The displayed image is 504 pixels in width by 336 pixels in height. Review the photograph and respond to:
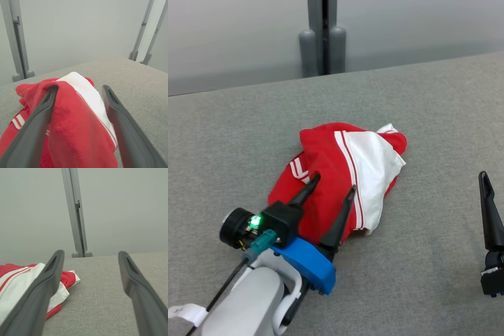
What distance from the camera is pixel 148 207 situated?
0.59m

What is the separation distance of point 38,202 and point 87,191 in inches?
9.13

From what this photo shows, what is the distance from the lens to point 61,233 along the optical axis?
69.3 centimetres

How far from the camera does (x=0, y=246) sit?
76.8cm

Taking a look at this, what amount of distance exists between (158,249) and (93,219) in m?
0.36

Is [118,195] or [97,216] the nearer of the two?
[118,195]

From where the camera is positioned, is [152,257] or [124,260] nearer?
[124,260]

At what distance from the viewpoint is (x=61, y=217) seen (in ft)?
2.15

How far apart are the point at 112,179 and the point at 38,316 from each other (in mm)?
606

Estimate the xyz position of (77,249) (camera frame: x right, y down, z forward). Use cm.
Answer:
(-3.2, -1.2, 73.1)

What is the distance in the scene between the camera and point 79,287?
298mm

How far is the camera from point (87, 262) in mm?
401

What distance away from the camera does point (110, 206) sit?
1.984 feet

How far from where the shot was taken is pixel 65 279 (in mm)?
262

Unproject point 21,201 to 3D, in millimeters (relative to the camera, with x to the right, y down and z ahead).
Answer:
(-291, -233, 641)

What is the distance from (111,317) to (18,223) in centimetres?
64.7

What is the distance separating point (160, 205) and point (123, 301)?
51.5cm

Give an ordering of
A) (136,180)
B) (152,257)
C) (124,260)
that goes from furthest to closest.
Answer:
1. (136,180)
2. (152,257)
3. (124,260)

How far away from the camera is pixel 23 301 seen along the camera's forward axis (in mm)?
68

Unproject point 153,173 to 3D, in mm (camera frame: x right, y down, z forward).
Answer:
(280, -320, 522)

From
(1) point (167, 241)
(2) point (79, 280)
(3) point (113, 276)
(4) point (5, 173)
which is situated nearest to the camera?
(2) point (79, 280)

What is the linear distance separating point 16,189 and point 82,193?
29.7cm

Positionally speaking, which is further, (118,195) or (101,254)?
(101,254)
